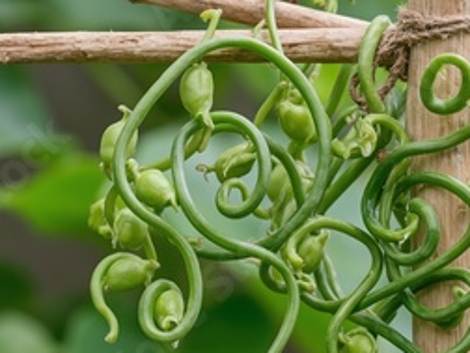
Am I right that the green pea pod at (x=112, y=139) is wider than 2.4 centimetres? (yes/no) no
What's the biggest dimension of the green pea pod at (x=112, y=139)? A rough figure will do. Tell me briefly. Probably 2 centimetres.
